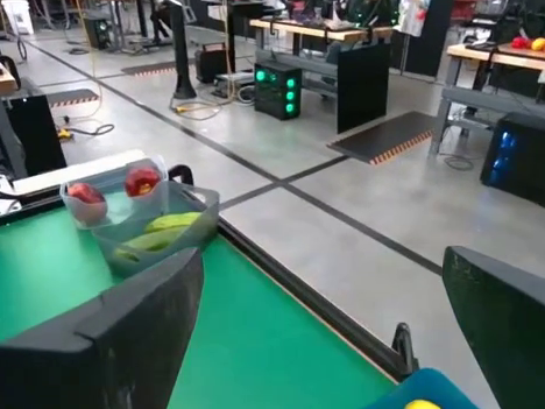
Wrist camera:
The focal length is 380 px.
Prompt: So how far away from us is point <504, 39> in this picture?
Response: 2.65m, roughly.

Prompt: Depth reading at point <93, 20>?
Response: Looks like 5.60m.

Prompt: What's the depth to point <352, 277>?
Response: About 1.87m.

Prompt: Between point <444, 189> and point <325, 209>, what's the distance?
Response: It's about 0.92m.

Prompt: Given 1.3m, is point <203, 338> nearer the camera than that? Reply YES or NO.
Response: YES.

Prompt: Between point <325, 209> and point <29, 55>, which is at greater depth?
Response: Point <29, 55> is the more distant one.

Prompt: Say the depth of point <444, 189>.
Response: Depth: 2.65m.

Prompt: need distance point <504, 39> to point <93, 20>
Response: roughly 5.43m

